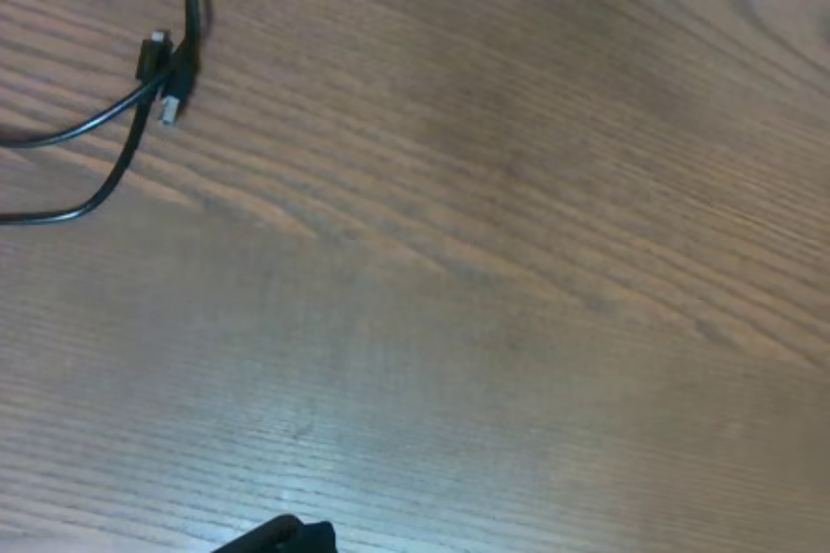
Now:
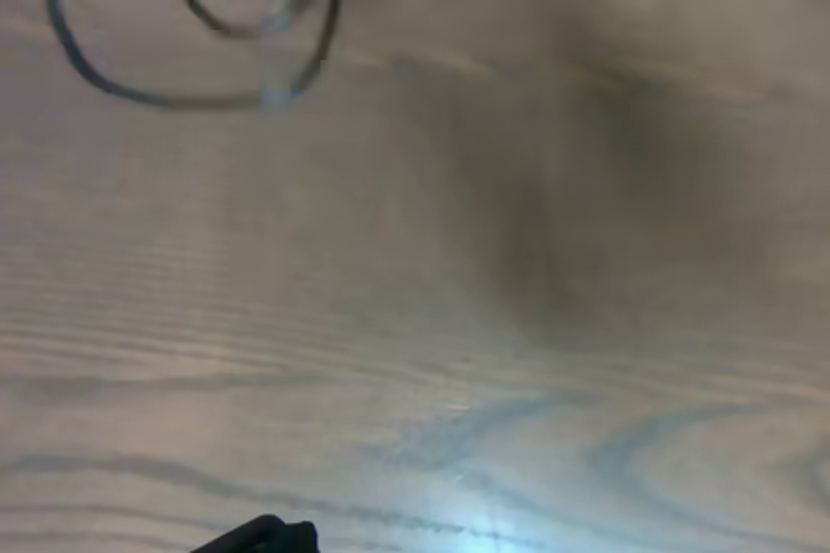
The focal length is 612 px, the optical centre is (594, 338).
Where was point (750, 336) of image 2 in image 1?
[521, 525]
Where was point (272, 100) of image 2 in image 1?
[43, 217]
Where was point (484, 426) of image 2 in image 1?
out of view
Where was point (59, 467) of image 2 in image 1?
out of view
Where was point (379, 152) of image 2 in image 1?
[170, 298]
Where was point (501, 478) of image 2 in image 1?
out of view
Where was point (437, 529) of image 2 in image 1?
out of view
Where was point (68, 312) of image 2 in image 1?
out of view
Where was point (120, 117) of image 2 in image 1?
out of view
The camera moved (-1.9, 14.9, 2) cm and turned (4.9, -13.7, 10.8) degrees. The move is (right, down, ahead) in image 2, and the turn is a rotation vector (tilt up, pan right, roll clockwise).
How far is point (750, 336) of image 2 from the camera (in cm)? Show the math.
In image 1: (521, 525)
Lens distortion: small
Without the rotation = (521, 525) rotated by (-4.9, 13.7, -10.8) degrees = (710, 582)
Disparity in y = 582 - 336 = 246 px
Pixels from centre = 582 - 338 = 244 px
Depth = (focal length × move down - pixels from centre × move ahead) / disparity = (612 × 14.9 - 244 × 2) / 246 = (9118.8 - 488) / 246 = 8630.8 / 246 = 35.1 cm
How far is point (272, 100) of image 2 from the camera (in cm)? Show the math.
In image 1: (43, 217)
Lens distortion: small
Without the rotation = (43, 217) rotated by (-4.9, 13.7, -10.8) degrees = (260, 361)
Disparity in y = 361 - 100 = 261 px
Pixels from centre = 361 - 338 = 23 px
Depth = (focal length × move down - pixels from centre × move ahead) / disparity = (612 × 14.9 - 23 × 2) / 261 = (9118.8 - 46) / 261 = 9072.8 / 261 = 34.8 cm
